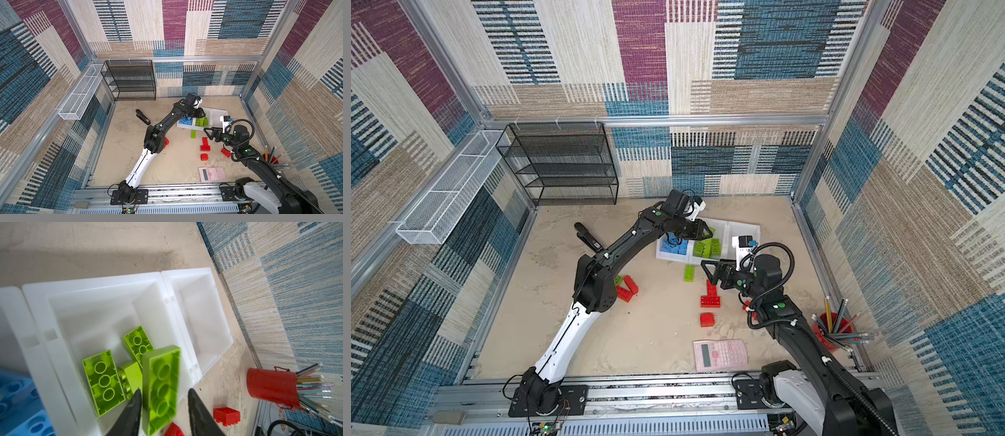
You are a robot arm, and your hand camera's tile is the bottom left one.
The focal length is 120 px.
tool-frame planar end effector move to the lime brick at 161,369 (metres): left: 0.00, up: 0.02
